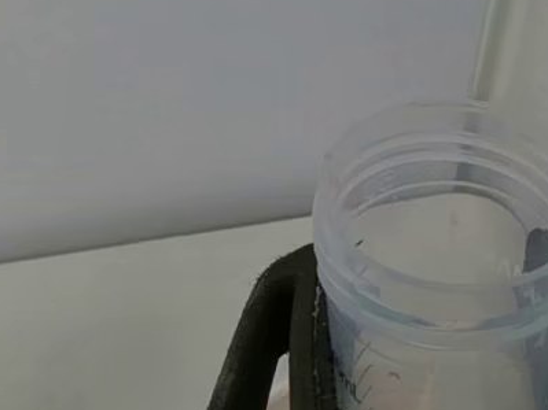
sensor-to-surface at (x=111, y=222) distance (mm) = 324
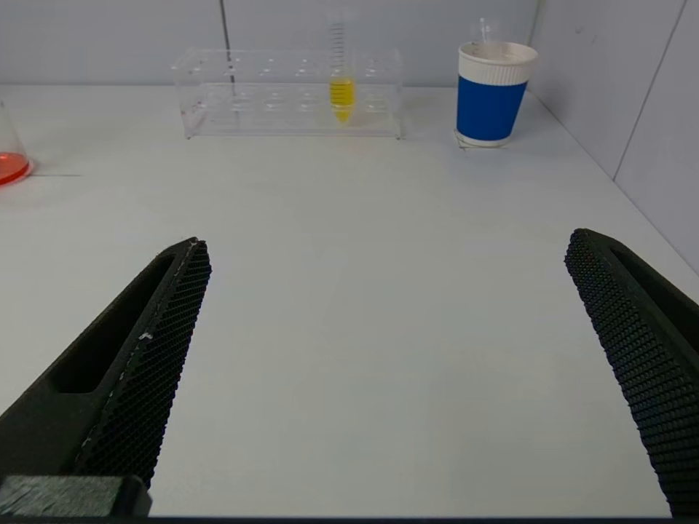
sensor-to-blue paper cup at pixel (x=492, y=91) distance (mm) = 458
